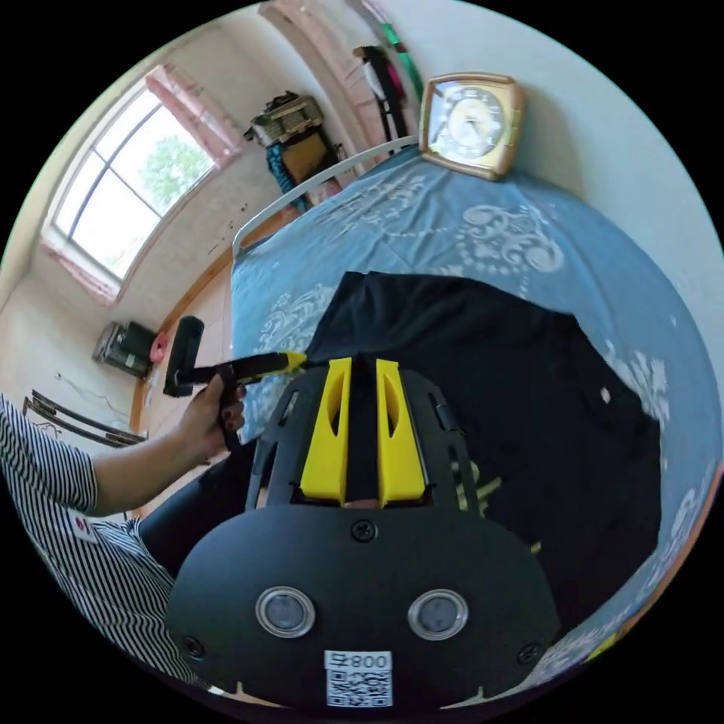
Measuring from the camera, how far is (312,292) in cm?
51.7

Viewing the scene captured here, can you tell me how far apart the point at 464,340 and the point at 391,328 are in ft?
0.437

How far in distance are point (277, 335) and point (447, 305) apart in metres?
0.400

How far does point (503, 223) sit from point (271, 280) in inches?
27.33

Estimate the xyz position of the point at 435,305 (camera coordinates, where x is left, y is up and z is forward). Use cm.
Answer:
(-13.1, 11.7, 36.9)

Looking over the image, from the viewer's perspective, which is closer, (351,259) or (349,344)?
(349,344)

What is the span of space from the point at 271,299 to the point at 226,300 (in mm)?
2411

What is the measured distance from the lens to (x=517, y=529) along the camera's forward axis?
19.4 cm

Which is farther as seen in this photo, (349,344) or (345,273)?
(345,273)

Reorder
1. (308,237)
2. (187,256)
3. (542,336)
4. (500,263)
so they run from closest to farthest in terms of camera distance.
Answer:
(542,336) < (500,263) < (308,237) < (187,256)

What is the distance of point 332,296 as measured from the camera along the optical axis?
48.3 cm

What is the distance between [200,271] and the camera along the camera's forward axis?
270.4 cm

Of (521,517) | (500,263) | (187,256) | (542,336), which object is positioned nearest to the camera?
(521,517)

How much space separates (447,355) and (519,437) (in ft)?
0.555

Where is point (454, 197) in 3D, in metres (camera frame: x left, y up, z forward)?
(-0.269, 0.509, 0.480)

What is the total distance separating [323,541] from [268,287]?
0.714m

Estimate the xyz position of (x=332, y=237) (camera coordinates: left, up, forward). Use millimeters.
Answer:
(103, 411, 593)

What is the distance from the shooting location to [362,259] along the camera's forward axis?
49.8cm

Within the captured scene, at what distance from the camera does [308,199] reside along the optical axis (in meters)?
1.961

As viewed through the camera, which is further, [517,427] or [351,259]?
[351,259]

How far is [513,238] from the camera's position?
0.364 metres

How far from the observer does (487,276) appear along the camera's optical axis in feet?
1.168

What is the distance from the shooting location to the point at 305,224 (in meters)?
0.709
